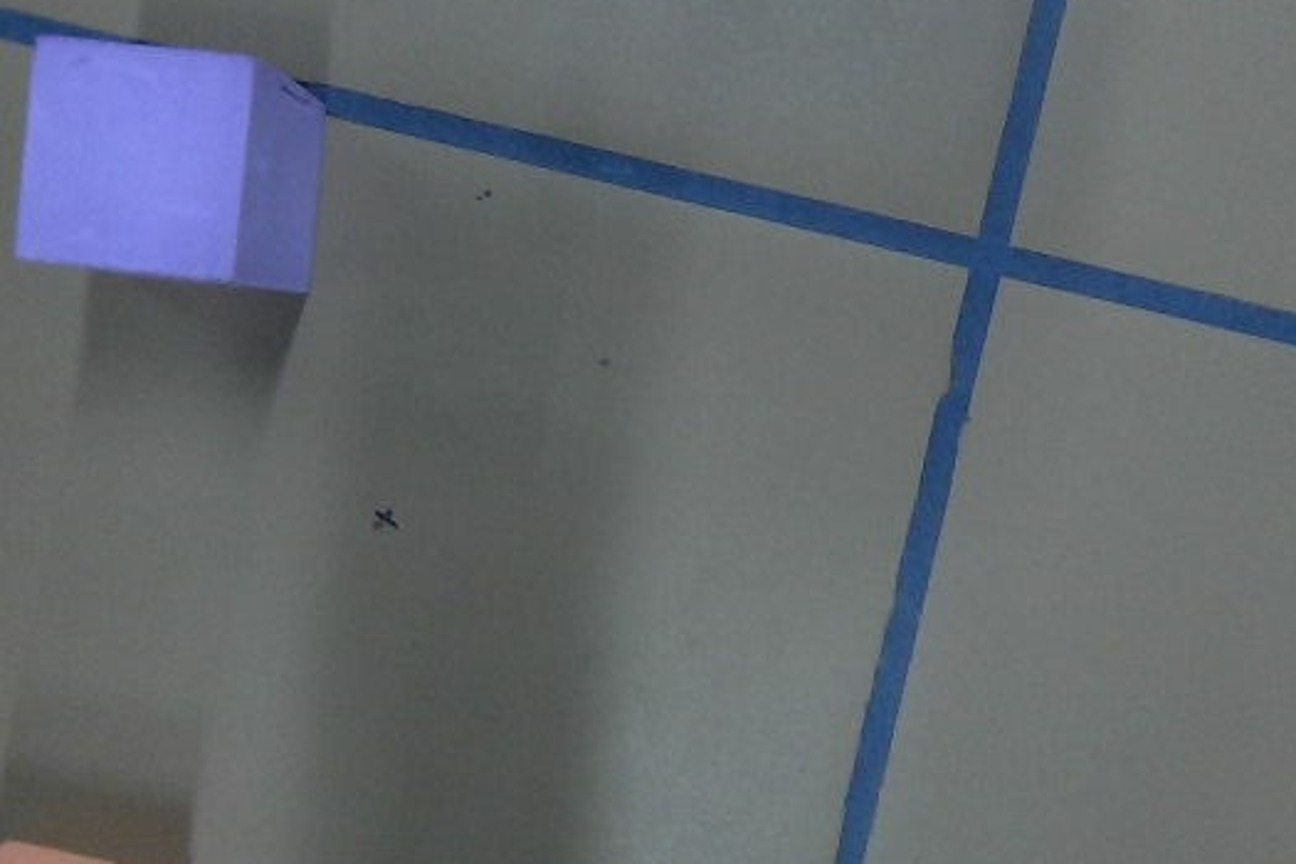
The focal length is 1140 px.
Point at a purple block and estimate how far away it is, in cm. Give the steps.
Location: (166, 161)
Endpoints: (24, 148), (318, 179)
Size in the image = sqrt((318 - 24)^2 + (179 - 148)^2) = 296 px
Real size ≈ 8.0 cm
Depth = focal length * real size / size in the image = 1140 * 8.0 / 296 = 30.8 cm
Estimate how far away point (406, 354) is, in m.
0.361
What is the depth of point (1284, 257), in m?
0.359
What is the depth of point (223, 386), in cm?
36.1
